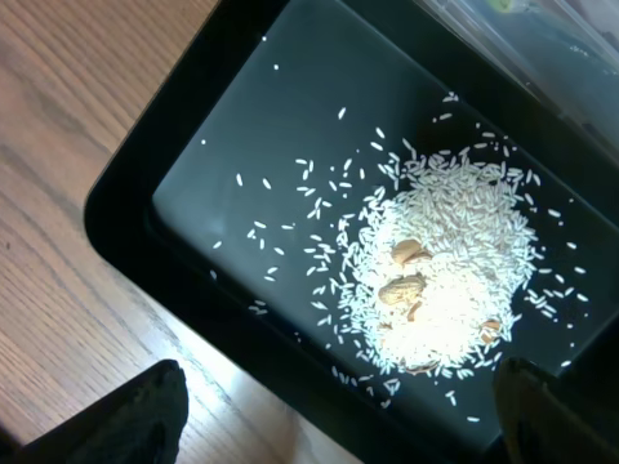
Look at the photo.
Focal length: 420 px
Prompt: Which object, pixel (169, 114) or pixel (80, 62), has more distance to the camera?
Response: pixel (80, 62)

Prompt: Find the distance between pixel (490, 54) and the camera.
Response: 8.3 inches

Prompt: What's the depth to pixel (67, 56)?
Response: 9.8 inches

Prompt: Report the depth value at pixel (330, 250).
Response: 9.3 inches

